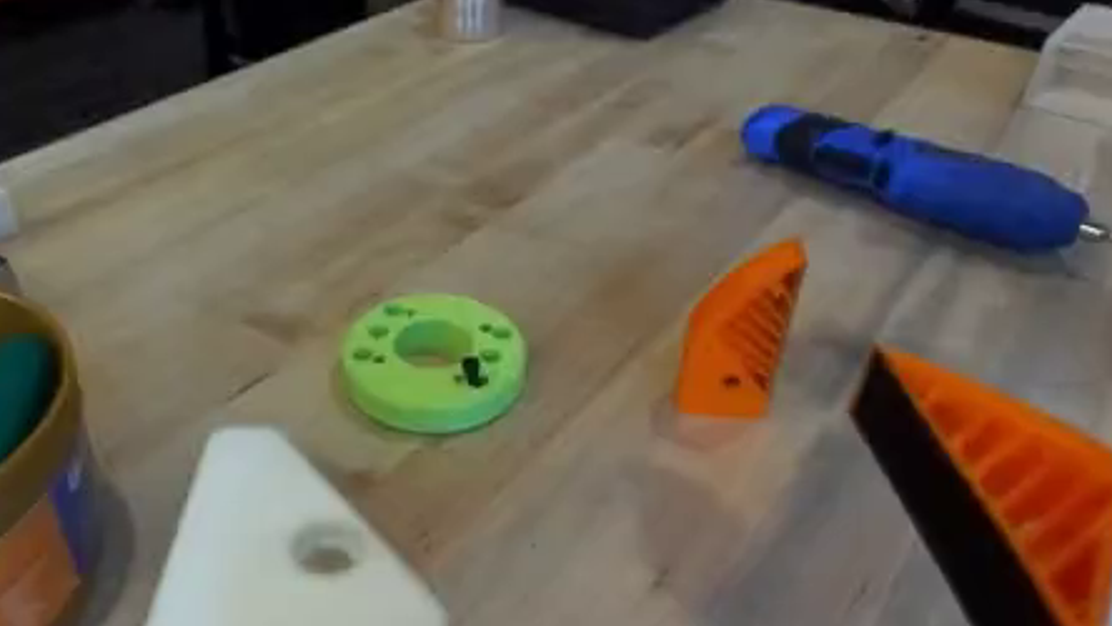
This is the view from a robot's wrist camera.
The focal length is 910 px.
Operator: Before I do anything, I need to know how wide the blue screwdriver is.
A) 29 millimeters
B) 45 millimeters
C) 70 millimeters
D) 18 millimeters
Robot: B
Operator: Based on this photo, what's the distance between the blue screwdriver at (x=967, y=194) and the bright green disc at (x=434, y=349)?
A) 732 millimeters
B) 336 millimeters
Robot: B
Operator: Say the depth of the bright green disc.
A) 915 millimeters
B) 469 millimeters
Robot: B
Operator: the bright green disc broader than 50 millimeters
A) Yes
B) No
Robot: A
